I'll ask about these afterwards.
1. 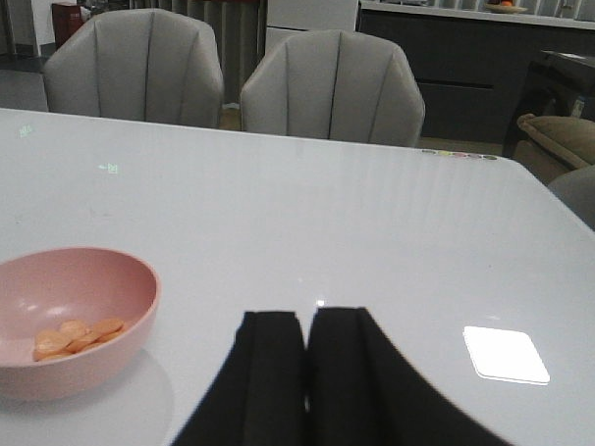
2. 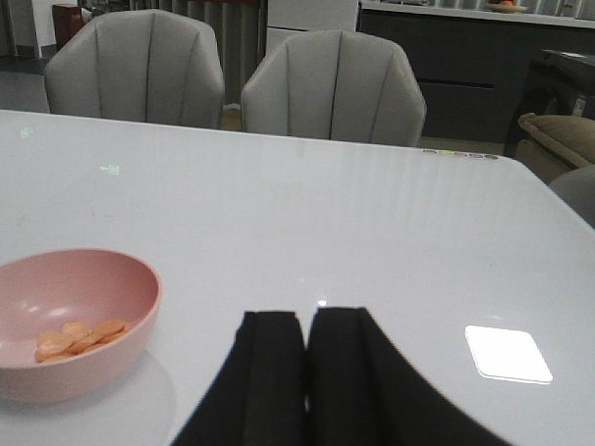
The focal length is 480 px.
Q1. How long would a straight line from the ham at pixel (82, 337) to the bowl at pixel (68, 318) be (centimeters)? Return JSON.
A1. {"estimate_cm": 2.8}

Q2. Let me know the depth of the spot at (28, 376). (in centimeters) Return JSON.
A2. {"estimate_cm": 27.4}

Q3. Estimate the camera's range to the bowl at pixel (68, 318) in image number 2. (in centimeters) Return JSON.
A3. {"estimate_cm": 38.1}

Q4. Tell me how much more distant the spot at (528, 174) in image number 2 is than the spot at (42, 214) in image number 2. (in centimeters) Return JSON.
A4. {"estimate_cm": 28.3}

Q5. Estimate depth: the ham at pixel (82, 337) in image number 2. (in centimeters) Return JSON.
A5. {"estimate_cm": 36.3}

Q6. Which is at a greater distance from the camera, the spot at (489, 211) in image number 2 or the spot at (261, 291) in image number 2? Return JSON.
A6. {"estimate": "spot at (489, 211) in image number 2"}

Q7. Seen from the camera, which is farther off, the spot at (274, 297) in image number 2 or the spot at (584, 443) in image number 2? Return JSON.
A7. {"estimate": "spot at (274, 297) in image number 2"}

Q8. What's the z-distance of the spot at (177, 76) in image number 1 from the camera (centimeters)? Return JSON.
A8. {"estimate_cm": 133.9}

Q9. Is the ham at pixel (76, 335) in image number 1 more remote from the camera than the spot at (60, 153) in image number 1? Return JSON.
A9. {"estimate": false}

